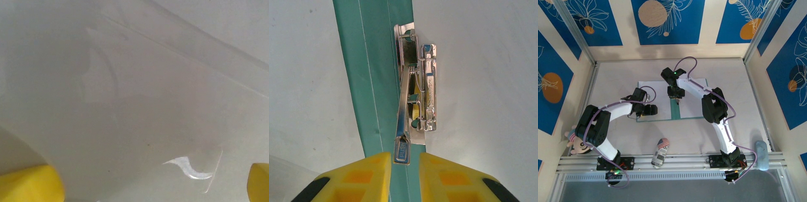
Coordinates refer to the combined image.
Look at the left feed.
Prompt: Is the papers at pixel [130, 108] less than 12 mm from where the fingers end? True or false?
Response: False

